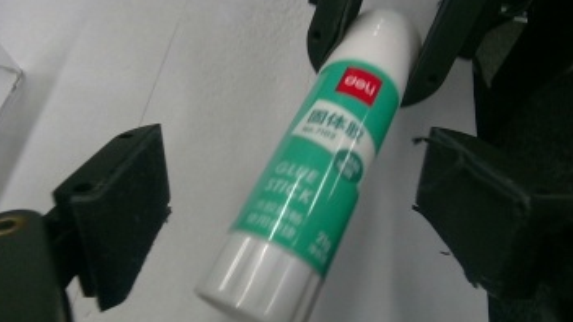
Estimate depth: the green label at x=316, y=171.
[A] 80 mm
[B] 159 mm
[A]
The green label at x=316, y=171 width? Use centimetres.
2.1 cm
